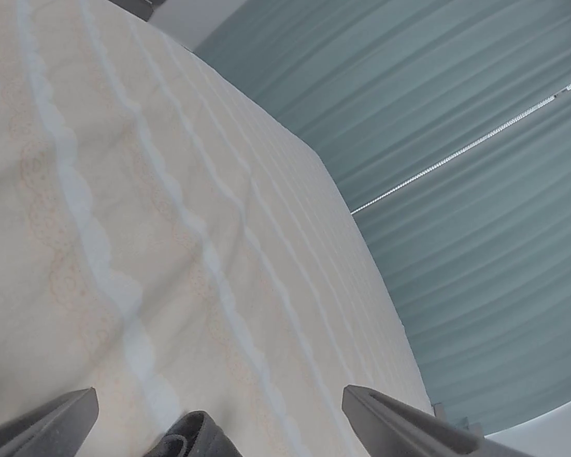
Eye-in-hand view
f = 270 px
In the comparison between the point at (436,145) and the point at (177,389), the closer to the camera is the point at (177,389).
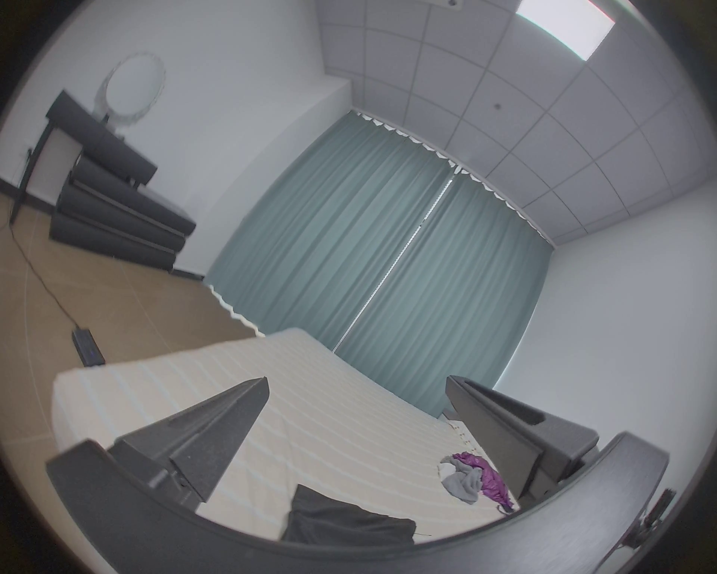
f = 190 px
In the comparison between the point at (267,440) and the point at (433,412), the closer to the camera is the point at (267,440).
